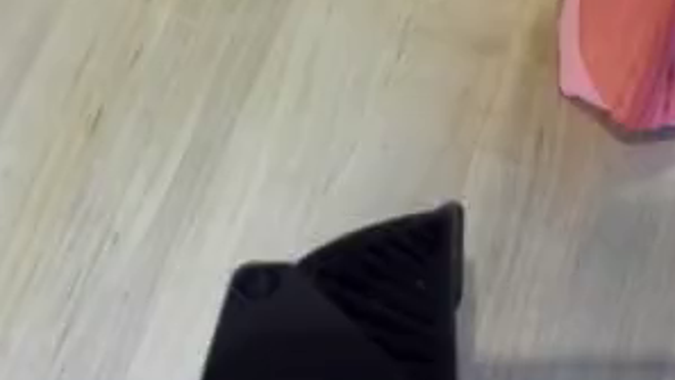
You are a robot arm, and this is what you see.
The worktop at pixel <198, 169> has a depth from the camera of 33.2 centimetres.
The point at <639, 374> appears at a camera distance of 27.5 centimetres.
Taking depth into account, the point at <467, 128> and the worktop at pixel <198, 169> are 10.5 centimetres apart.
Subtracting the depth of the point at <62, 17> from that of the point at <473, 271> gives -6.8 centimetres.
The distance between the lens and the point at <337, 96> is 32.8 centimetres.
